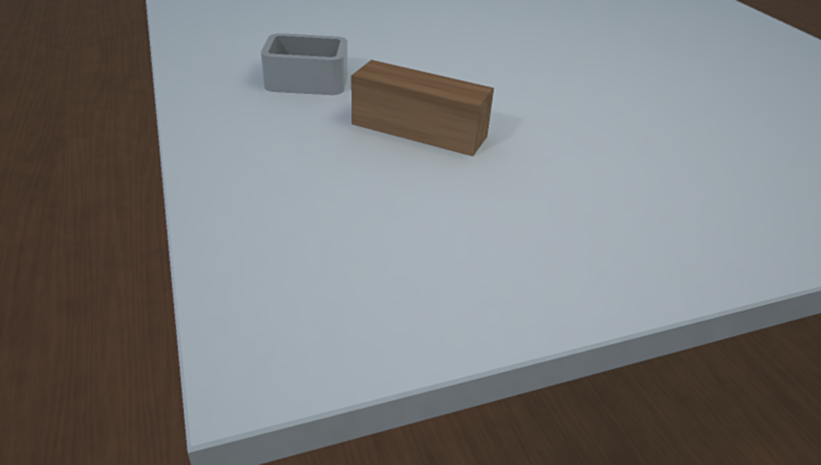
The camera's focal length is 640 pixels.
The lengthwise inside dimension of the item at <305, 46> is 6.6 cm.
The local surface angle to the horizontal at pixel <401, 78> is 0°.
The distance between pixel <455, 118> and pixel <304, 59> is 17.2 cm.
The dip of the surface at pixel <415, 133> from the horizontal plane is 90°.
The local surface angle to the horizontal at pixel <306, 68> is 90°.
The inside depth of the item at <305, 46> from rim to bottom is 3.0 cm.
